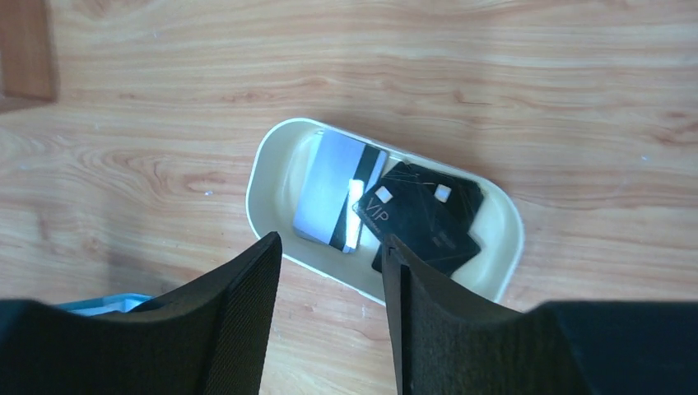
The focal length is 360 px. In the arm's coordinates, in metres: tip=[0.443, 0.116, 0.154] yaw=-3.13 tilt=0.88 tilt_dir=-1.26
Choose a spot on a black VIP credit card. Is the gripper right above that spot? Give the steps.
Black VIP credit card: at (398, 209)
Where the gripper would land: (393, 215)
Gap right in the image ≈ 0.004 m
Gap up in the image ≈ 0.005 m
Image right, in the arm's axes = (cos(yaw), sin(yaw)) = (cos(-3.13), sin(-3.13)) = (-1.000, -0.012)
Image up, in the arm's axes = (-sin(yaw), cos(yaw)) = (0.012, -1.000)
Move = gap right · image right + gap up · image up = 0.004 · (-1.000, -0.012) + 0.005 · (0.012, -1.000) = (-0.004, -0.005) m
Target = tip + move = (0.443, 0.116) + (-0.004, -0.005) = (0.439, 0.111) m
Distance to move = √((-0.004)² + (-0.005)²) = 0.006 m
Lined up (within 0.02 m)? 0.006 < 0.02, so yes
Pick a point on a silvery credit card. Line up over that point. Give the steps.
Silvery credit card: at (347, 162)
Where the gripper would land: (393, 215)
Gap right in the image ≈ -0.037 m
Gap up in the image ≈ 0.040 m
Image right, in the arm's axes = (cos(yaw), sin(yaw)) = (cos(-3.13), sin(-3.13)) = (-1.000, -0.012)
Image up, in the arm's axes = (-sin(yaw), cos(yaw)) = (0.012, -1.000)
Move = gap right · image right + gap up · image up = -0.037 · (-1.000, -0.012) + 0.040 · (0.012, -1.000) = (0.037, -0.040) m
Target = tip + move = (0.443, 0.116) + (0.037, -0.040) = (0.480, 0.076) m
Distance to move = √(0.037² + (-0.040)²) = 0.054 m
Lined up before the move (within 0.02 m)? 0.054 ≥ 0.02, so no
